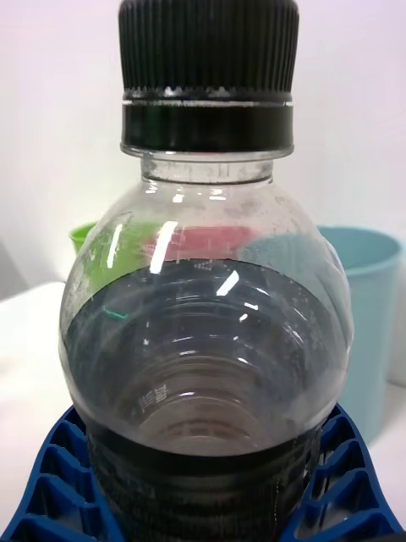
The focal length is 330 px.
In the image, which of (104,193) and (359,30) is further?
(104,193)

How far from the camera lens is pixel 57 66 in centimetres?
64.2

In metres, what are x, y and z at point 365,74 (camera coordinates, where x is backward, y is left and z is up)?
(-0.344, -0.174, 0.208)

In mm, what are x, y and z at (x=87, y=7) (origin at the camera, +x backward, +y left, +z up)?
(-547, 187, 444)

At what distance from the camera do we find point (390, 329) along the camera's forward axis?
12.51 inches

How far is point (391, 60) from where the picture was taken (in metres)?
0.33

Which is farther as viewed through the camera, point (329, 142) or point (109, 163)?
point (109, 163)

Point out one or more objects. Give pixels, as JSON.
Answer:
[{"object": "bottle", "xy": [207, 340]}]

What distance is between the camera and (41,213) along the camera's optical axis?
0.90 metres

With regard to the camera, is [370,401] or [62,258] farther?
[62,258]

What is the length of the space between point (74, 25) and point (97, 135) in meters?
0.18

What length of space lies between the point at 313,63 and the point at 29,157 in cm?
73.4

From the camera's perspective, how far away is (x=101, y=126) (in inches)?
24.66

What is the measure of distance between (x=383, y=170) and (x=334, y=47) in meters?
0.14

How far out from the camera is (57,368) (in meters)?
0.59

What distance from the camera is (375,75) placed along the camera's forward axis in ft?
1.11

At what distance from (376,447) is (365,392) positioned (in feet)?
0.28

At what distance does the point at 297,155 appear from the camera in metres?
0.42
